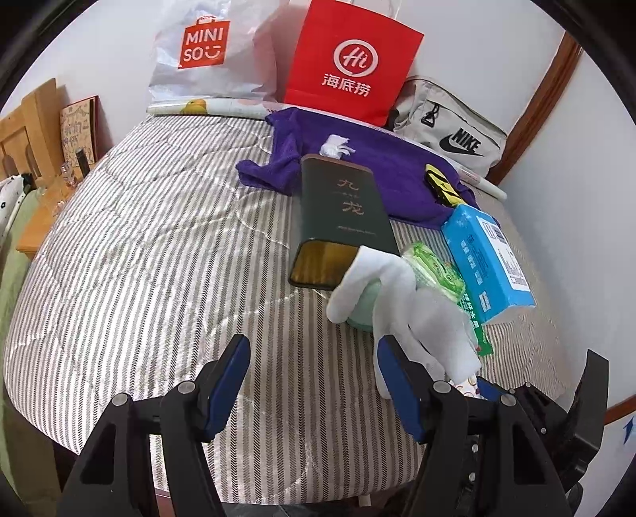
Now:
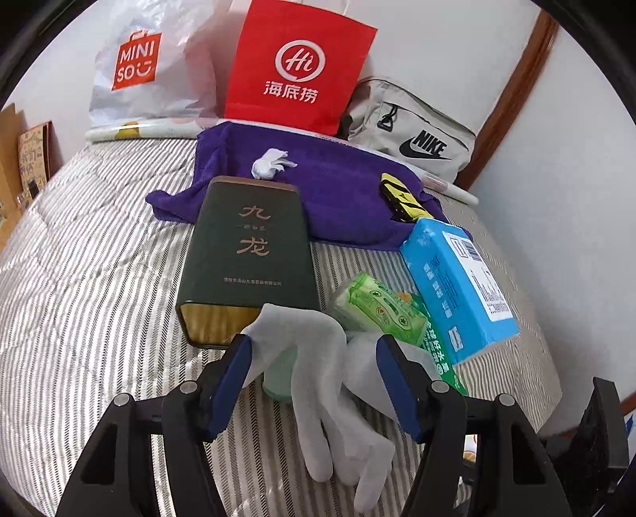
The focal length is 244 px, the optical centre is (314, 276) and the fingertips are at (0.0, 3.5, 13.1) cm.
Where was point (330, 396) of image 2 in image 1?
[403, 321]
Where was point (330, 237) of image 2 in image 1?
[390, 212]
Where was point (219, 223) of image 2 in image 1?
[322, 189]
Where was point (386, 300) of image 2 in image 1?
[438, 261]
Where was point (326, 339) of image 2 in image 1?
[401, 277]
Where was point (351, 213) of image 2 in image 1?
[403, 195]
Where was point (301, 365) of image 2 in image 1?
[382, 296]
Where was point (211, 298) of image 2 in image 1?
[329, 237]
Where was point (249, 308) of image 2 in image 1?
[355, 247]
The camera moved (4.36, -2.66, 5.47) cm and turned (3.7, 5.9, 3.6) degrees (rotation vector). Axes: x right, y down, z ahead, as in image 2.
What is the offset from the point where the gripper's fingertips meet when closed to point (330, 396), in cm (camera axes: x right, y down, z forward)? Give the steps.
In image 1: (403, 321)
Lens distortion: too large to triangulate
Estimated depth ≈ 13.0 cm
Right of the camera ≈ 1.0 cm
Down from the camera ≈ 7.0 cm
From the fingertips = (right, down, depth) - fingertips = (1.0, 7.0, 13.0) - (0.0, 3.5, 13.1) = (1.0, 3.5, -0.1) cm
Would the fingertips close on that exact spot? no
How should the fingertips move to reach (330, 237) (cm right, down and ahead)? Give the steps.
In image 1: (390, 212)
Lens distortion: too large to triangulate
Estimated depth ≈ 25.2 cm
Right of the camera = (x - centre x) × depth / focal length = (330 - 314) × 25.2 / 244 = 1.7 cm
Down from the camera = (y - centre y) × depth / focal length = (237 - 276) × 25.2 / 244 = -4.0 cm
From the fingertips = (right, down, depth) - fingertips = (1.7, -4.0, 25.2) - (0.0, 3.5, 13.1) = (1.7, -7.5, 12.1) cm
Would the fingertips close on that exact spot? no
